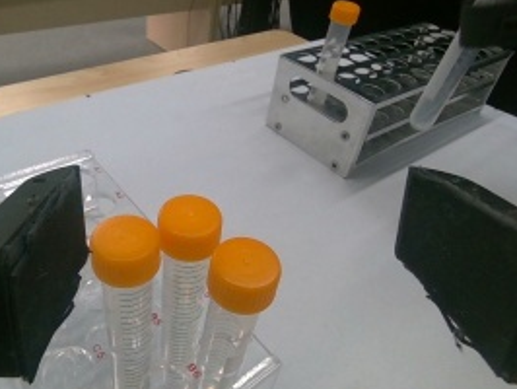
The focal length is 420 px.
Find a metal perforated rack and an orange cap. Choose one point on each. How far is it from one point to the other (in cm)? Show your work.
Metal perforated rack: at (344, 131), depth ≈ 34.5 cm
Orange cap: at (125, 247), depth ≈ 12.2 cm
Offset across the image ≈ 15.4 cm
Depth offset = 34.5 - 12.2 = 22.3 cm
Straight-line distance = √(offset across the image² + depth offset²) = √(15.4² + 22.3²) = 27.1 cm
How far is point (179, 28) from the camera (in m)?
2.116
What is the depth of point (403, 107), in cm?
35.7
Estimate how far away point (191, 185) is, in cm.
33.9
